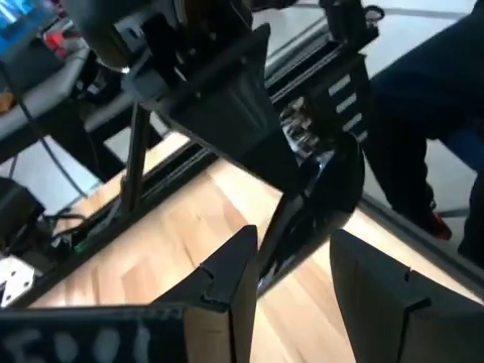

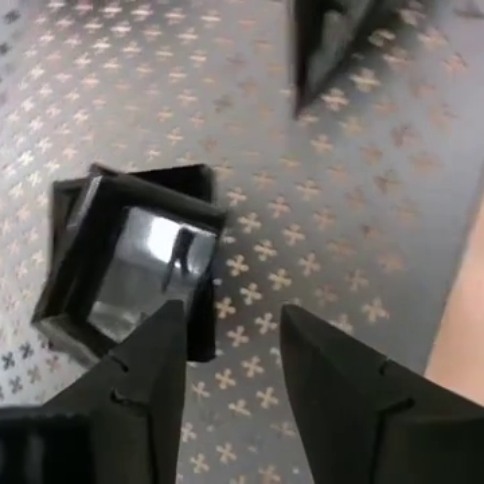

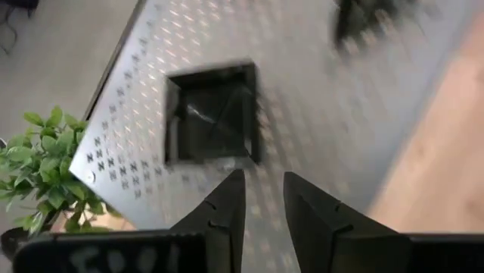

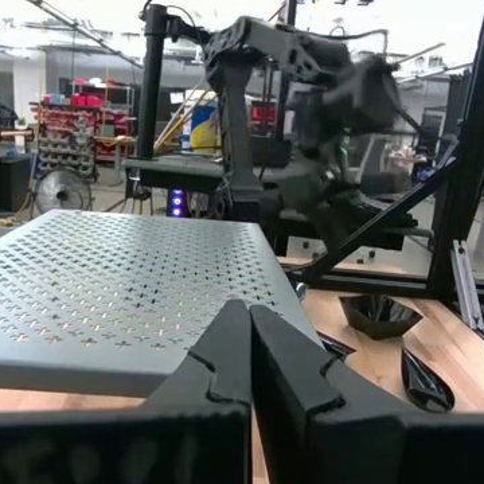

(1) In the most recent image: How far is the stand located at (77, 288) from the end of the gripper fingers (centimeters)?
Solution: 17.1 cm.
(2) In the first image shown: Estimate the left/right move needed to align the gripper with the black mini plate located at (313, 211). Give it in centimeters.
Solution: 1.2 cm right.
